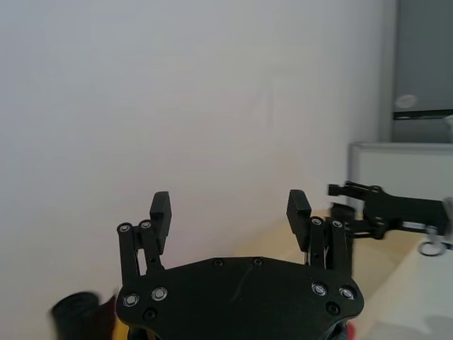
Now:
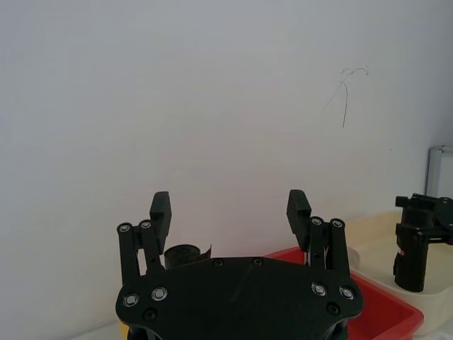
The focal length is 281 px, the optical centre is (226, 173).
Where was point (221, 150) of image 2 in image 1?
[133, 161]
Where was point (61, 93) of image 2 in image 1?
out of view
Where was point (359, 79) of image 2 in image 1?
[282, 77]
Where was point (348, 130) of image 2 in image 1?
[275, 130]
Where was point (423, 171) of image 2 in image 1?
[346, 166]
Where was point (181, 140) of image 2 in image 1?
[79, 152]
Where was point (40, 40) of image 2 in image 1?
out of view
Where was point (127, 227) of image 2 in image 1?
on the gripper
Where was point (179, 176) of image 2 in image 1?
[79, 196]
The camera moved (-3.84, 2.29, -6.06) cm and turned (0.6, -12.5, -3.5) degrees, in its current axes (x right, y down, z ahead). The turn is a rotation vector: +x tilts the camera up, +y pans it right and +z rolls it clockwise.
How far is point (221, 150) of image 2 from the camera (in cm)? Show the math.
Same point in image 1: (133, 161)
Lens distortion: small
Without the rotation = (133, 161) rotated by (-0.6, 12.5, 3.5) degrees = (198, 161)
Disparity in x = 198 − 221 = -23 px
Pixels from centre = 198 − 226 = -28 px
Depth = (focal length × move right − pixels from centre × move ahead) ÷ disparity = (281 × (-3.84) − (-28) × (-6.06)) ÷ (-23) = (-1079.04 − 169.68) ÷ (-23) = -1248.72 ÷ (-23) = 54.3 cm
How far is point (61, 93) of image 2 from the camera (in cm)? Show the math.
Same point in image 1: out of view, so can't triangulate
Depth by eye ≈ 39.3 cm
